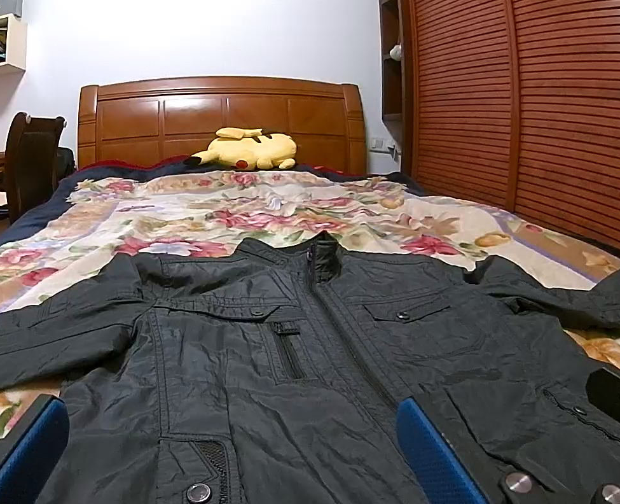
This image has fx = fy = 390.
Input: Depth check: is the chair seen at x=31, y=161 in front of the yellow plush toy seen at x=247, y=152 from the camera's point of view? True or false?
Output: True.
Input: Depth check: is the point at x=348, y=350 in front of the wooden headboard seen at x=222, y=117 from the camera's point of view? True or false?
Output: True.
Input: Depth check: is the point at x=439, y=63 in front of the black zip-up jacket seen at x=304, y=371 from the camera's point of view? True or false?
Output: False.
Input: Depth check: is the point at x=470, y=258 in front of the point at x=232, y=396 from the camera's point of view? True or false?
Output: False.
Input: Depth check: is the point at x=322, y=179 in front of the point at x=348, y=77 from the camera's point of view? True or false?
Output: True.
